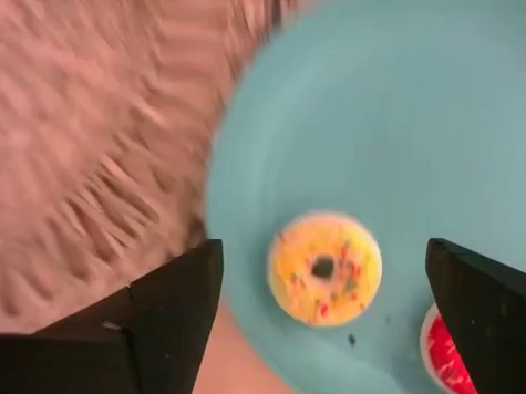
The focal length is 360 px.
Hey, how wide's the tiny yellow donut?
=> 4.7 centimetres
